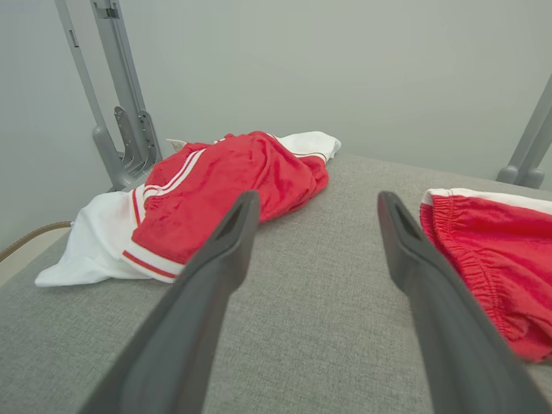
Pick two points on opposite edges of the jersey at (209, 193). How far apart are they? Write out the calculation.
Real size ≈ 33.4 cm
Edge pixels: (51, 286), (317, 131)
Size in pixels = √((317 - 51)² + (286 - 131)²) = 308 px
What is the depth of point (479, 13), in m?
0.509
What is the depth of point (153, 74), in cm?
69.6
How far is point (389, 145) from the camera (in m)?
0.699
